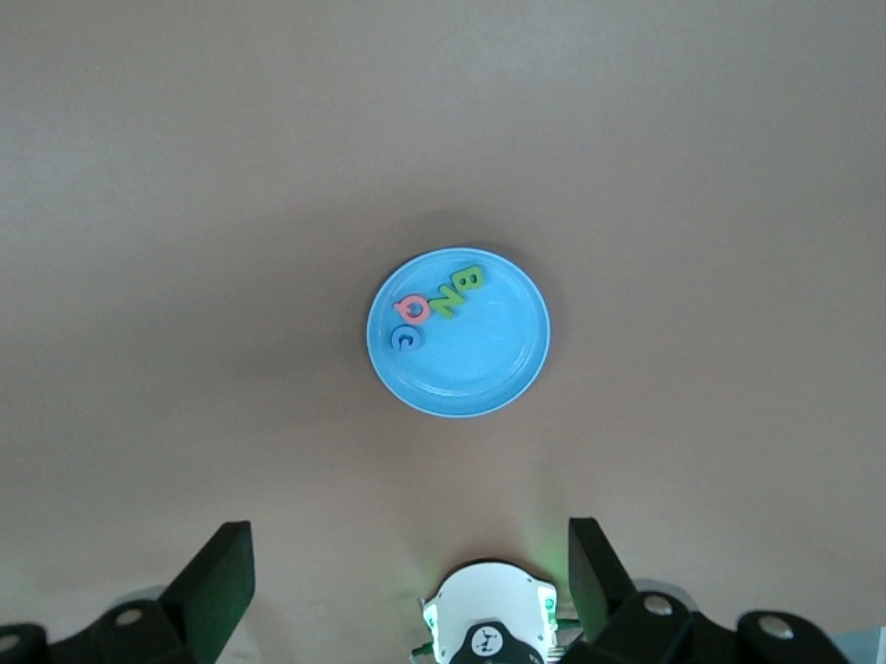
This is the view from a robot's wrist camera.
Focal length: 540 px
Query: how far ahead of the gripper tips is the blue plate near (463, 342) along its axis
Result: Around 44.2 cm forward.
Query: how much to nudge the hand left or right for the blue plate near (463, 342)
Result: Estimate: 3.4 cm to the right.
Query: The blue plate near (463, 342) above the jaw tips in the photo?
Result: Yes.
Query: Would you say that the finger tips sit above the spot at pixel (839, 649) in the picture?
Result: Yes.
